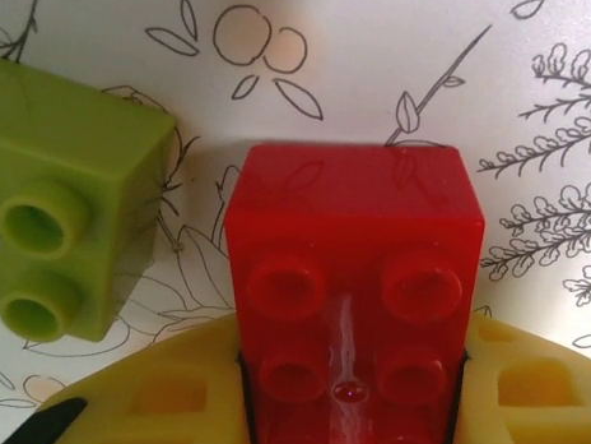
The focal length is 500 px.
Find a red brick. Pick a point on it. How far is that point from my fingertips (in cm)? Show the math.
Where the fingertips would meet: pixel (350, 339), depth ≈ 9.4 cm
Red brick: pixel (356, 271), depth ≈ 6.5 cm
Ahead = object depth - fingertip depth = 6.5 - 9.4 = -2.9 cm
Right of the fingertips ≈ 0.0 cm
Down from the fingertips ≈ -2.0 cm
Distance = sqrt(ahead^2 + right^2 + down^2) = sqrt((-2.9)^2 + 0.0^2 + (-2.0)^2) = 3.5 cm
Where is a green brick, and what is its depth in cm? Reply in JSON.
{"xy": [37, 197], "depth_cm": 5.7}
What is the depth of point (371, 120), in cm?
7.4
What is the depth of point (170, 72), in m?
0.07
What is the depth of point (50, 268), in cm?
6.7
